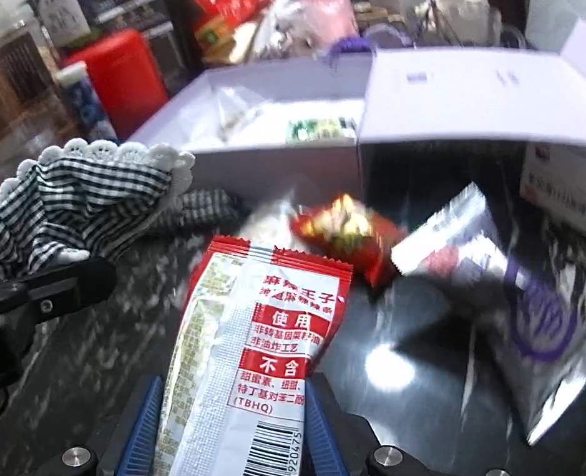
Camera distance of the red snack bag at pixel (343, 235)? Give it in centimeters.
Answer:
22.9 cm
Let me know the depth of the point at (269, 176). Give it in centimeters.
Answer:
28.9 cm
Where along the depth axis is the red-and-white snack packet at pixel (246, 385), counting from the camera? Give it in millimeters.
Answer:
112 mm
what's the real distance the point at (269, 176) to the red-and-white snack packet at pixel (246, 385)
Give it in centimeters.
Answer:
19.9 cm
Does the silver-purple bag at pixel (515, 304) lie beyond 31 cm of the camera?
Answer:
no
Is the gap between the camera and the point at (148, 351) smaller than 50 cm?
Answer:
yes
